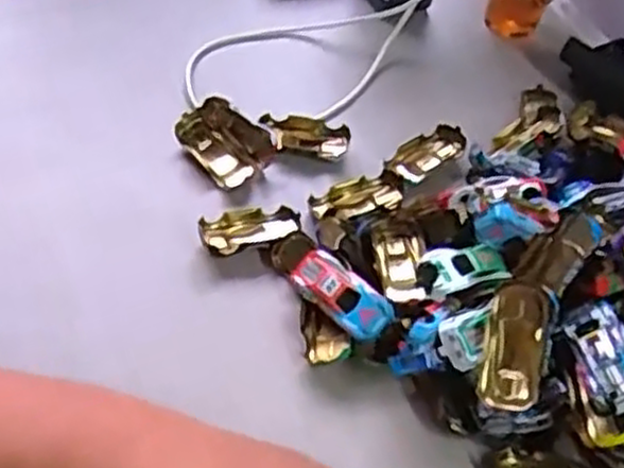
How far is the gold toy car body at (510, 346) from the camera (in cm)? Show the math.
Endpoints: (527, 282), (505, 411)
Physical span ≈ 6.7 cm
Span in pixels = √((527 - 505)² + (411 - 282)²) = 131 px
Focal length ≈ 800 px
Depth = focal length · physical span / span in pixels = 800 · 6.7 / 131 = 40.9 cm
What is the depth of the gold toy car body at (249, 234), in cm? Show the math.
Endpoints: (201, 242), (300, 214)
Physical span ≈ 6.4 cm
Span in pixels = √((300 - 201)² + (242 - 214)²) = 103 px
Depth = focal length · physical span / span in pixels = 800 · 6.4 / 103 = 49.7 cm
